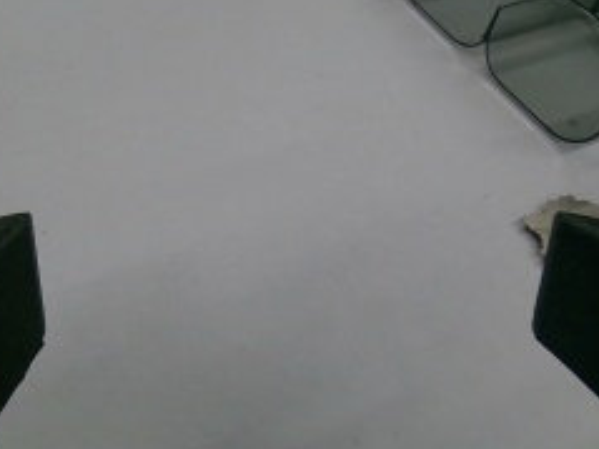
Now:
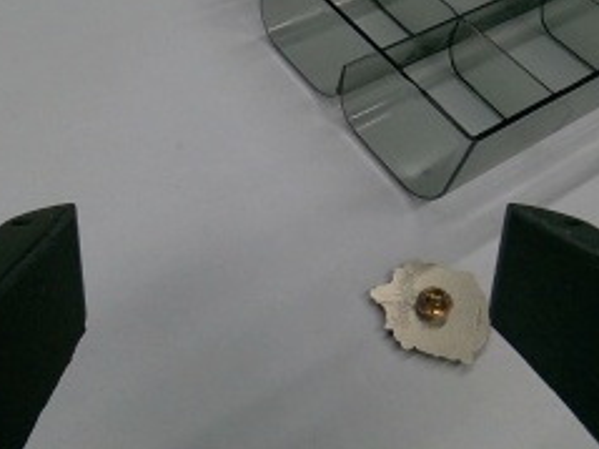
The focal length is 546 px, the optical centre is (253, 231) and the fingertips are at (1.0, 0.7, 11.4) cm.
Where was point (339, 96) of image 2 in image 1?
[485, 44]
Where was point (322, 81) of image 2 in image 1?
[464, 33]
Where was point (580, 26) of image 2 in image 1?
out of view
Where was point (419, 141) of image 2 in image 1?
[570, 90]
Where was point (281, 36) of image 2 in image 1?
out of view
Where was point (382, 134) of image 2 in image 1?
[529, 82]
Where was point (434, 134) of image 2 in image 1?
[591, 79]
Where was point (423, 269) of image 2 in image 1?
[576, 206]
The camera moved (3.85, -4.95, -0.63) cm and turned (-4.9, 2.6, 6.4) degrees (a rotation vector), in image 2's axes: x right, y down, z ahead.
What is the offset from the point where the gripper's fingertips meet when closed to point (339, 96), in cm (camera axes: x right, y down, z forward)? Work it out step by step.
Same point in image 1: (485, 44)
Lens distortion: small
Without the rotation = (485, 44) rotated by (4.9, -2.6, -6.4) degrees = (439, -30)
Shift in y = -30 - 96 = -126 px
Pixels from centre = -30 - 231 = -261 px
Depth = (focal length * move down - pixels from centre * move ahead) / shift = (546 * (-4.95) - (-261) * (-0.63)) / (-126) = (-2702.7 - 164.43) / (-126) = -2867.13 / (-126) = 22.8 cm
Right of the camera = (x - centre x) * depth / focal length = (339 - 253) * 22.8 / 546 = 3.6 cm
Down from the camera = (y - centre y) * depth / focal length = (96 - 231) * 22.8 / 546 = -5.6 cm
From the fingertips = (right, down, depth) - fingertips = (3.6, -5.6, 22.8) - (1.0, 0.7, 11.4) = (2.6, -6.3, 11.4) cm
Is that point where the fingertips would close? no
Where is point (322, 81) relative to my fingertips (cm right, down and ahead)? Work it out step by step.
Same point in image 1: (464, 33)
Lens distortion: small
Without the rotation = (464, 33) rotated by (4.9, -2.6, -6.4) degrees = (417, -40)
Shift in y = -40 - 81 = -121 px
Pixels from centre = -40 - 231 = -271 px
Depth = (focal length * move down - pixels from centre * move ahead) / shift = (546 * (-4.95) - (-271) * (-0.63)) / (-121) = (-2702.7 - 170.73) / (-121) = -2873.43 / (-121) = 23.7 cm
Right of the camera = (x - centre x) * depth / focal length = (322 - 253) * 23.7 / 546 = 3.0 cm
Down from the camera = (y - centre y) * depth / focal length = (81 - 231) * 23.7 / 546 = -6.5 cm
From the fingertips = (right, down, depth) - fingertips = (3.0, -6.5, 23.7) - (1.0, 0.7, 11.4) = (2.0, -7.2, 12.3) cm
Is that point where the fingertips would close? no
